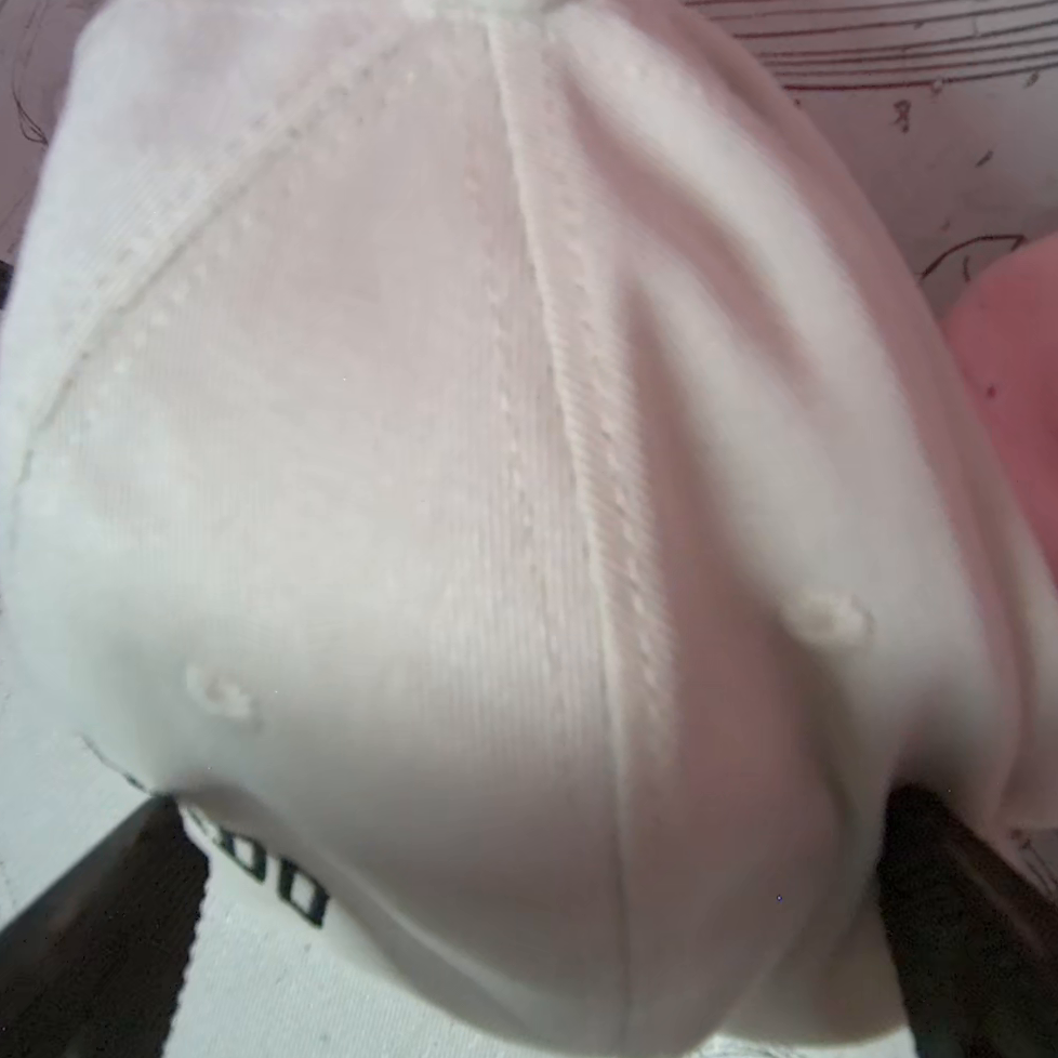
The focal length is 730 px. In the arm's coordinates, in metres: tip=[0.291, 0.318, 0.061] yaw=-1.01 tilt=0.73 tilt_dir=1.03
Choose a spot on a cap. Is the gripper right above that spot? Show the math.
Cap: at (518, 556)
Spot straight below the gripper: (637, 748)
Offset right in the picture ≈ 0.011 m (measured parallel to the ground, though from here the point appears left of the landing spot)
Offset up in the picture ≈ 0.033 m
Picture right, in the arm's axes = (cos(yaw), sin(yaw)) = (cos(-1.01), sin(-1.01)) = (0.532, -0.847)
Picture up, in the arm's axes = (-sin(yaw), cos(yaw)) = (0.847, 0.532)
Move = offset right × picture right + offset up × picture up = 0.011 × (0.532, -0.847) + 0.033 × (0.847, 0.532) = (0.034, 0.008) m
Target = tip + move = (0.291, 0.318) + (0.034, 0.008) = (0.325, 0.326) m
Length of the move = √(0.034² + 0.008²) = 0.035 m
Lined up (within 0.02 m)? 0.035 ≥ 0.02, so no
